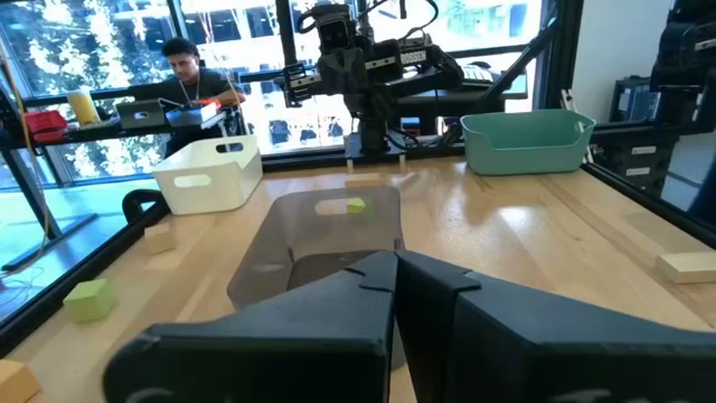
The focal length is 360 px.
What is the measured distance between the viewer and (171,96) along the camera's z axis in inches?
83.48

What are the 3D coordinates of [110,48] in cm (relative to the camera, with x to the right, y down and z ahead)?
(-202.2, -125.7, 288.5)

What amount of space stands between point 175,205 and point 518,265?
1.715ft

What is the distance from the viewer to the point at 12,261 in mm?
2392

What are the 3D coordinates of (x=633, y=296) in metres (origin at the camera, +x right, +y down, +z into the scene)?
(0.251, 0.084, 0.330)

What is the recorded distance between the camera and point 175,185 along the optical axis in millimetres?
576

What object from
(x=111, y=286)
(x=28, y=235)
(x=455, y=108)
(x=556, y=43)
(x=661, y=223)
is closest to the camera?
(x=111, y=286)

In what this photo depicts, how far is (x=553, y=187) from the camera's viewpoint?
1.846ft

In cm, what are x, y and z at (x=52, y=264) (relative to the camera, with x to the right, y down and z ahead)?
(-201.6, 39.1, 233.5)

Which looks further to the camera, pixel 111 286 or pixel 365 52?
pixel 365 52

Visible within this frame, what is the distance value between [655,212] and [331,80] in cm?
48.5

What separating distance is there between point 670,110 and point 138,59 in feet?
11.266

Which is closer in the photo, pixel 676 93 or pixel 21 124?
pixel 676 93

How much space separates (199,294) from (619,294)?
16.74 inches

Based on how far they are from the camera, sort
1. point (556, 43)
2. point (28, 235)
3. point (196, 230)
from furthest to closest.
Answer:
point (28, 235)
point (556, 43)
point (196, 230)

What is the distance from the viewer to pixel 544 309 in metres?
0.061

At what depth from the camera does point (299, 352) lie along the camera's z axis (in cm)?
4.2

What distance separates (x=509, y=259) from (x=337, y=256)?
200mm

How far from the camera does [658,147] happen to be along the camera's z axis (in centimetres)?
72.9

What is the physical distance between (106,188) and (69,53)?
1301 mm

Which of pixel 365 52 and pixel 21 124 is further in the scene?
pixel 21 124

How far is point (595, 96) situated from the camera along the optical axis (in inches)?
117.97

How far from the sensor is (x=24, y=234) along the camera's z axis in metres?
2.777
